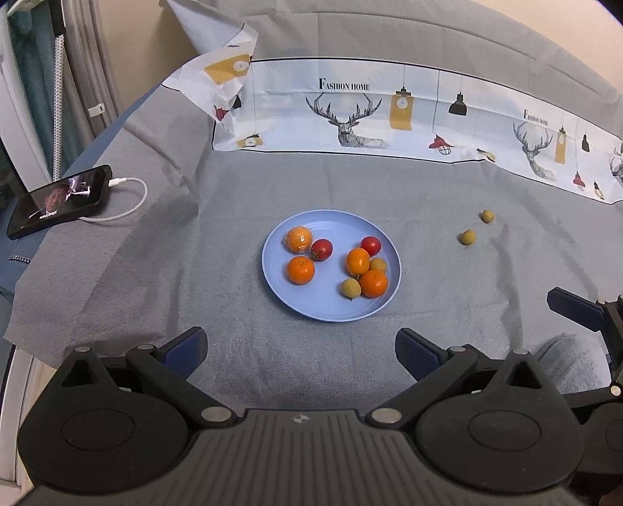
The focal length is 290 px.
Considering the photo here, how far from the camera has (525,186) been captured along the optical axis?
56.5 cm

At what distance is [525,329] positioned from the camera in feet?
1.14

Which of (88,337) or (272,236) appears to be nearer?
(88,337)

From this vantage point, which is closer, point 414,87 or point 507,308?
point 507,308

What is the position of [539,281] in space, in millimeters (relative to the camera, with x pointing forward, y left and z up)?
(401, -433, -40)

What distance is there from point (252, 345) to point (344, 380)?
0.392 feet

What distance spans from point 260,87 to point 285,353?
0.61m

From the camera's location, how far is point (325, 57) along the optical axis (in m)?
0.57

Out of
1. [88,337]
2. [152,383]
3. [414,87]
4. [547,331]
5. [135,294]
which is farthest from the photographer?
[414,87]

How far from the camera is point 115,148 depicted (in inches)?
12.31

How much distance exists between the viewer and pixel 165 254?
0.36m

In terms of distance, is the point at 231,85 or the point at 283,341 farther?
the point at 231,85

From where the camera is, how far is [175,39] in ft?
2.08

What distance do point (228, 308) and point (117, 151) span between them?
0.27 metres

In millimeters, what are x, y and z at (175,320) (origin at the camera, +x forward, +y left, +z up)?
(341, 165, -78)

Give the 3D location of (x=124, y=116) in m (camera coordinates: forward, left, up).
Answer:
(0.392, 0.315, 0.254)

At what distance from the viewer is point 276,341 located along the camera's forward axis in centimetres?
34.5

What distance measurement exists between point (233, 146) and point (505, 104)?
0.76 m

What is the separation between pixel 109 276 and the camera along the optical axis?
0.804 feet

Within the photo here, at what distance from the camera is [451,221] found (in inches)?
19.35

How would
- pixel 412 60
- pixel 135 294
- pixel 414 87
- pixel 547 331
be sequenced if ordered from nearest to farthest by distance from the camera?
pixel 135 294
pixel 547 331
pixel 412 60
pixel 414 87

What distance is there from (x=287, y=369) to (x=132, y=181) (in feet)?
0.95

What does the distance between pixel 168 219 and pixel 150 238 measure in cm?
5.0
